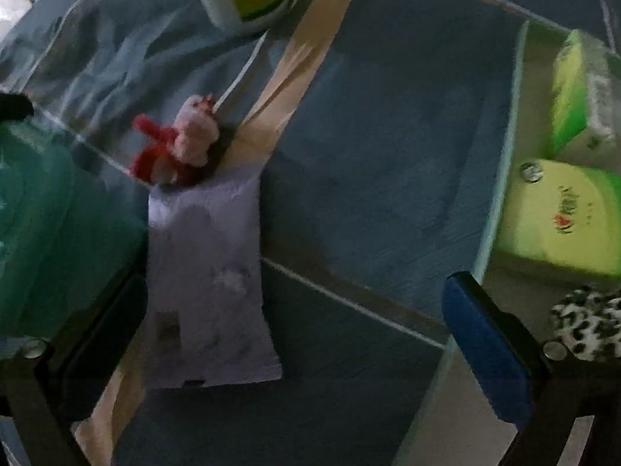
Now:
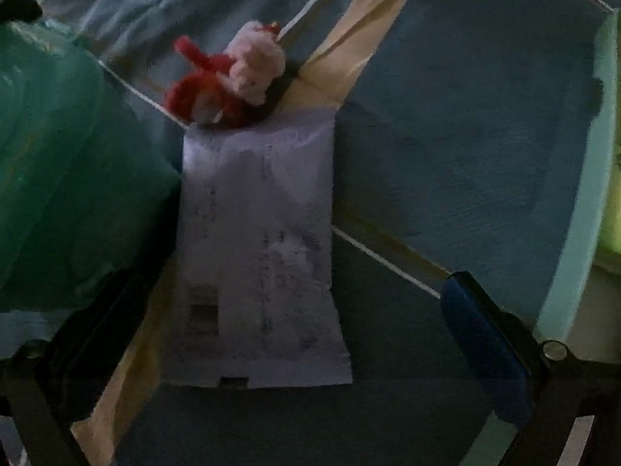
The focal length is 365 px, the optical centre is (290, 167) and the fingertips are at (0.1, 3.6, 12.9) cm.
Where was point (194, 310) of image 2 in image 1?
[162, 332]
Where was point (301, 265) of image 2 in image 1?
[238, 291]
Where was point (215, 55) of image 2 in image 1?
[165, 129]
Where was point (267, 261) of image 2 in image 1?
[214, 290]
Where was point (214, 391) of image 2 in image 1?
[181, 391]
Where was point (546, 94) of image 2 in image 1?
[460, 118]
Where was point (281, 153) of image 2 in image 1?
[218, 204]
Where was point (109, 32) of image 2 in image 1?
[86, 109]
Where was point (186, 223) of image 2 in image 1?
[152, 265]
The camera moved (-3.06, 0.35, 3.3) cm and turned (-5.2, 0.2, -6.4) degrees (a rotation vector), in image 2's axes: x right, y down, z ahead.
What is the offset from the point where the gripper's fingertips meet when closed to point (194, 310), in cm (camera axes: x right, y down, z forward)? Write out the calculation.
Match in image 1: (162, 332)
Lens distortion: too large to triangulate
Depth ≈ 11.3 cm
Right of the camera ≈ -3.3 cm
Down from the camera ≈ 4.8 cm
From the fingertips = (right, down, depth) - fingertips = (-3.3, 4.8, 11.3) - (0.1, 3.6, 12.9) = (-3.4, 1.2, -1.6) cm
Would the fingertips close on that exact spot? maybe
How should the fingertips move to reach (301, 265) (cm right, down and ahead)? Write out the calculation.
Match in image 1: (238, 291)
Lens distortion: small
Corrected for the turn = (238, 291) rotated by (5.2, -0.2, 6.4) degrees = (227, 249)
Parallax in x = 227 - 301 = -74 px
Pixels from centre = 227 - 290 = -63 px
Depth = (focal length × move right - pixels from centre × move ahead) / parallax = (365 × (-3.06) - (-63) × 3.3) / (-74) = (-1116.9 - (-207.9)) / (-74) = -909 / (-74) = 12.3 cm
Right of the camera = (x - centre x) × depth / focal length = (301 - 290) × 12.3 / 365 = 0.4 cm
Down from the camera = (y - centre y) × depth / focal length = (265 - 167) × 12.3 / 365 = 3.3 cm
From the fingertips = (right, down, depth) - fingertips = (0.4, 3.3, 12.3) - (0.1, 3.6, 12.9) = (0.3, -0.3, -0.6) cm
Would the fingertips close on that exact spot? yes
